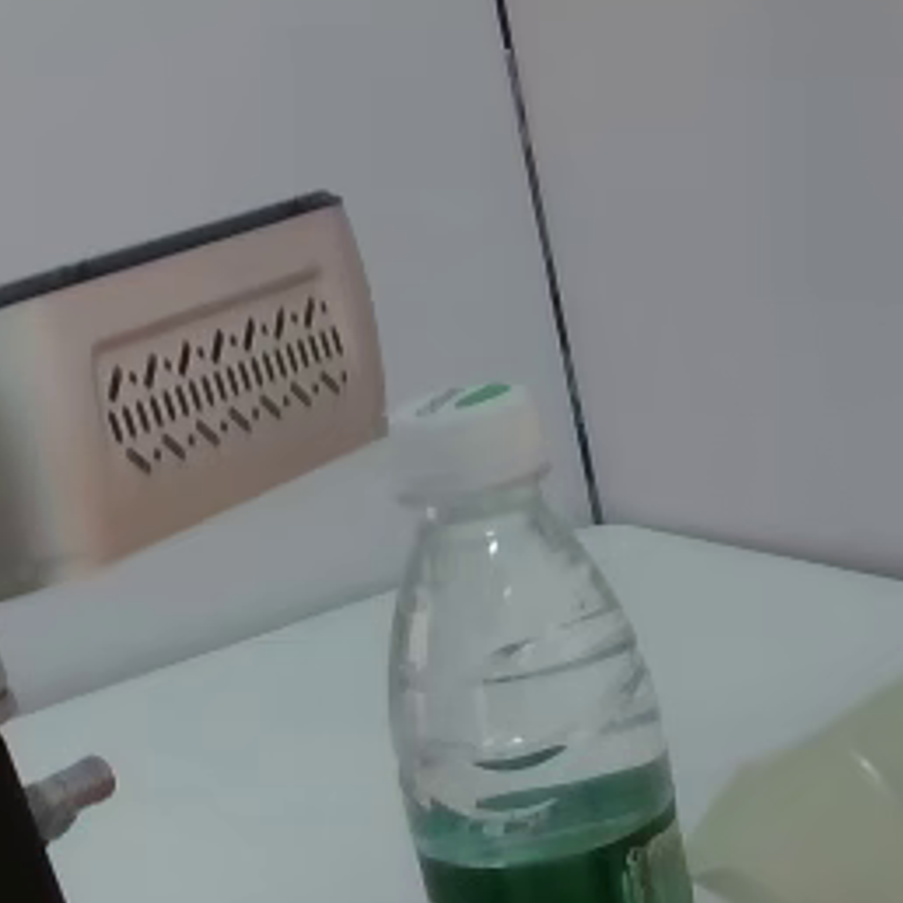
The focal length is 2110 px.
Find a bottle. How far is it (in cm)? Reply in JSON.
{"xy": [526, 726], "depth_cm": 44.6}
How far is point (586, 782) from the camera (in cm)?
44.6
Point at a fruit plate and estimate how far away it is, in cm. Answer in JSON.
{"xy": [845, 834], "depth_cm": 53.5}
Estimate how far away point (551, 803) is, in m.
0.447
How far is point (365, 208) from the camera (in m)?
0.996
